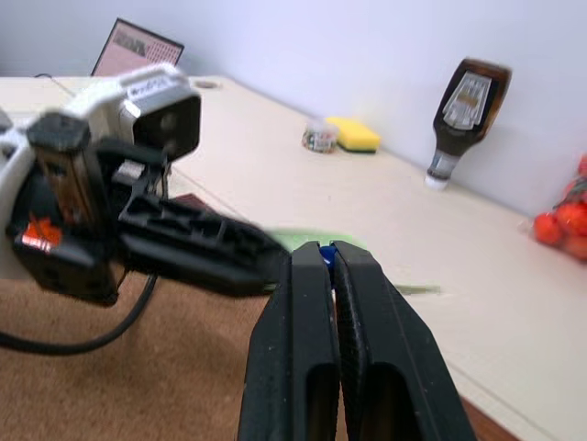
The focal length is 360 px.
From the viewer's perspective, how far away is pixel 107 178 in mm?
147

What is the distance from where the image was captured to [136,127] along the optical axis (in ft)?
0.54

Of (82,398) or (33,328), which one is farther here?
(33,328)

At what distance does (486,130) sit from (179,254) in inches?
20.06

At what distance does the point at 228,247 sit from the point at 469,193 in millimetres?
566

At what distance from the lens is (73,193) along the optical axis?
0.12m

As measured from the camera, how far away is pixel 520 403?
0.25 meters

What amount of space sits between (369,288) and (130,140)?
0.14 metres

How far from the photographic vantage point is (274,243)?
0.477 ft

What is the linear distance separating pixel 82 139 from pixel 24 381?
0.478 feet

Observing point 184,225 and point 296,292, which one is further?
point 184,225

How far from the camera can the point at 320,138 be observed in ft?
1.95

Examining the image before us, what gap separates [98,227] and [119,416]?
107 millimetres

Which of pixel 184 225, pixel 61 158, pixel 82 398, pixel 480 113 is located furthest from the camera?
pixel 480 113

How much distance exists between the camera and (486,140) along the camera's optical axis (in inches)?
22.92

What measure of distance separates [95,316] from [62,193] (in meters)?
0.13

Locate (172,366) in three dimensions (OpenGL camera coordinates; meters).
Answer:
(-0.065, -0.082, -0.205)

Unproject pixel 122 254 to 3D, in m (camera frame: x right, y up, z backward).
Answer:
(-0.063, -0.013, -0.139)

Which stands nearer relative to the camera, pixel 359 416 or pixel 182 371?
pixel 359 416

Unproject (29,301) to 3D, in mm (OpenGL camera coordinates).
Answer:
(-160, -50, -223)

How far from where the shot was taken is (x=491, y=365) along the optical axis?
27.7 cm

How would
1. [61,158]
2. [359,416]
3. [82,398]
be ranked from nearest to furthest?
1. [359,416]
2. [61,158]
3. [82,398]

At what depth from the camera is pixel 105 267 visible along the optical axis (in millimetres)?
131
